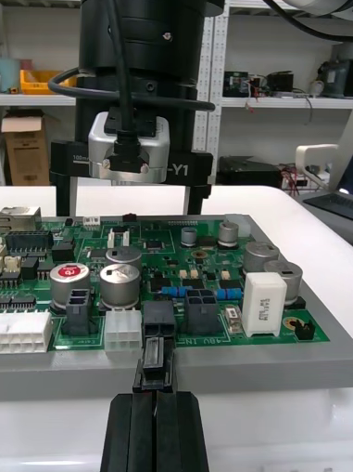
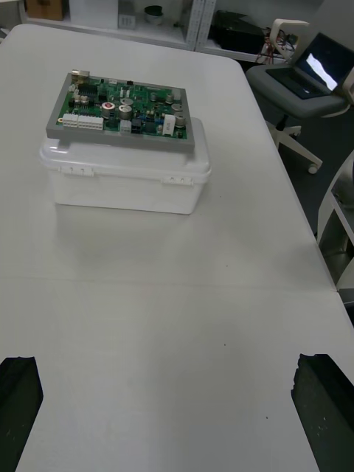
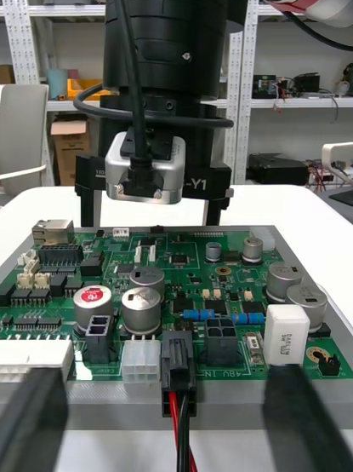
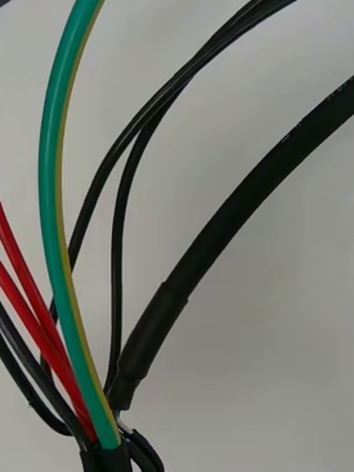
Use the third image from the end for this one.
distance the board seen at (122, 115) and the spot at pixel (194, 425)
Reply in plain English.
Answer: About 0.39 m, straight-line.
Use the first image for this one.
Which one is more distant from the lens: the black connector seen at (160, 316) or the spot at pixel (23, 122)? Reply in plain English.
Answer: The spot at pixel (23, 122) lies farther out.
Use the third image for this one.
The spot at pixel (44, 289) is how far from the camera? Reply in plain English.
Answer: Its depth is about 0.19 m.
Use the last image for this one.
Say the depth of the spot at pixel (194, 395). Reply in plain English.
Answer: Roughly 0.22 m from the viewpoint.
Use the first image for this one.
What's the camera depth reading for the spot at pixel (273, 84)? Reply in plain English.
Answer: Looks like 2.69 m.
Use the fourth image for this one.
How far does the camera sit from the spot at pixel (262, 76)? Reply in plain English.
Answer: 0.24 m from the camera.
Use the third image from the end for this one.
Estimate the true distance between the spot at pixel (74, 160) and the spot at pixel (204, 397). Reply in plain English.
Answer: roughly 0.35 m
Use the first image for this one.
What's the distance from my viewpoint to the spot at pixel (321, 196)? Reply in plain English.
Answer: The spot at pixel (321, 196) sits about 1.65 m away.
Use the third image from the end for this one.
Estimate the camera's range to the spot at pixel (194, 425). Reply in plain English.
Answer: Somewhere near 0.32 m.
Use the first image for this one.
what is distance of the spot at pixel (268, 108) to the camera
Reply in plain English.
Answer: It's roughly 2.70 m from the lens.
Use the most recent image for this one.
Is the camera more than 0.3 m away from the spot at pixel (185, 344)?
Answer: no
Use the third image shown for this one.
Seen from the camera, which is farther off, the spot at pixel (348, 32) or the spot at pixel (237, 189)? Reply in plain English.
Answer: The spot at pixel (348, 32), by depth.
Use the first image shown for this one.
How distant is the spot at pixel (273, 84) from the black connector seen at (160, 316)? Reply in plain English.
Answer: Roughly 2.89 m in a straight line.
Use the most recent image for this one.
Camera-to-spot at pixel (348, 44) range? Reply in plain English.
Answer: Maybe 0.25 m.
